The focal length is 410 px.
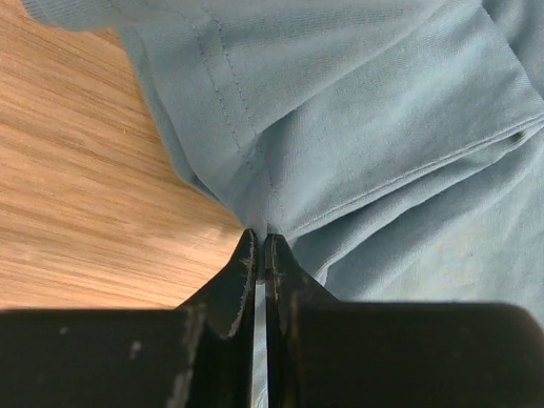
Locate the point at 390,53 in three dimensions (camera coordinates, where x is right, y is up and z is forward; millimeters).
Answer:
(40, 51, 138)

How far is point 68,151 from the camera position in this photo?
0.126 meters

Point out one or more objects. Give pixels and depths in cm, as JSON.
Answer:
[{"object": "shirt", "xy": [357, 97], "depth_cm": 14.2}]

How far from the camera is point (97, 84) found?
12.2 centimetres

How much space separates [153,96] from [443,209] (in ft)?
0.404

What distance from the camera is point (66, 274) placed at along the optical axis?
142 millimetres

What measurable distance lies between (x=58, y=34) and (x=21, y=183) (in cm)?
4.6

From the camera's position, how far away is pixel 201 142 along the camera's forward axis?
0.437 feet

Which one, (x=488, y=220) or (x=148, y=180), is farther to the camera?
(x=488, y=220)

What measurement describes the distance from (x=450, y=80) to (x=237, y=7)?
87 millimetres

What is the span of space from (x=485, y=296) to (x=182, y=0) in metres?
0.199

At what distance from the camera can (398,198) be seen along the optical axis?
0.162m

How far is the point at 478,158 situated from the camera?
0.542 ft

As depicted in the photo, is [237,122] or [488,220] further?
[488,220]

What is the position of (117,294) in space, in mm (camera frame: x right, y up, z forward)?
(-57, -33, 152)

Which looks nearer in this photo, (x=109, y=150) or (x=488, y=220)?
(x=109, y=150)

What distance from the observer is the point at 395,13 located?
120 mm

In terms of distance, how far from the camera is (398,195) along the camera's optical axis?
0.531 ft
